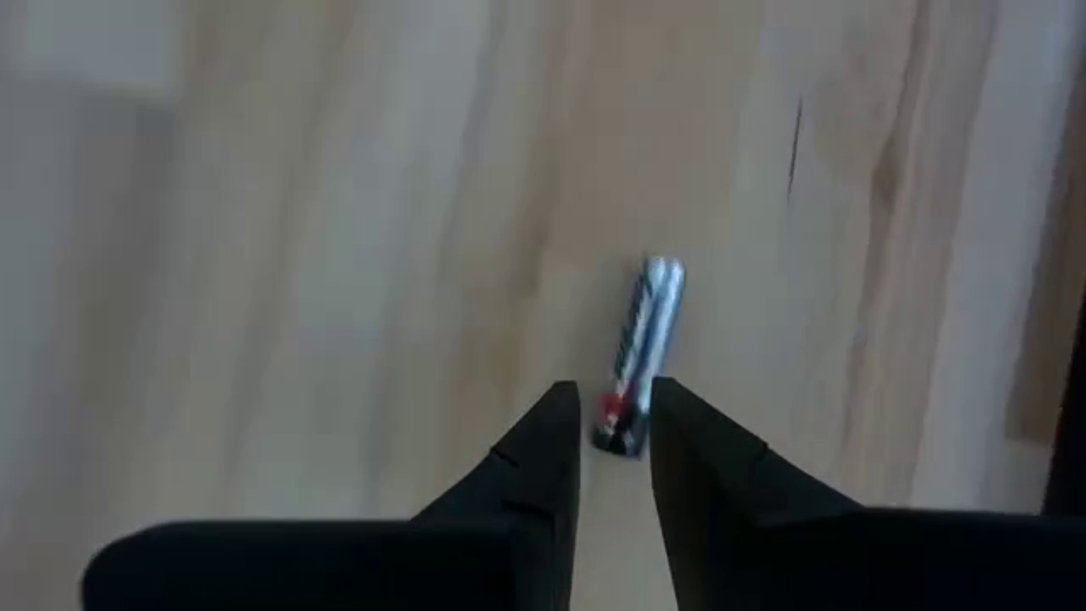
**Question:** Next: overall length of the battery @ column 620, row 431. Report lengths in meters. A rough figure will do. Just the number.
**Answer:** 0.05

**Question:** How far into the scene is the battery @ column 620, row 431, counting from the camera, in meters? A rough figure will do. Just the number.
**Answer:** 0.14

**Question:** is the battery @ column 620, row 431 over 0.026 meters wide
(Y/N)
**Answer:** N

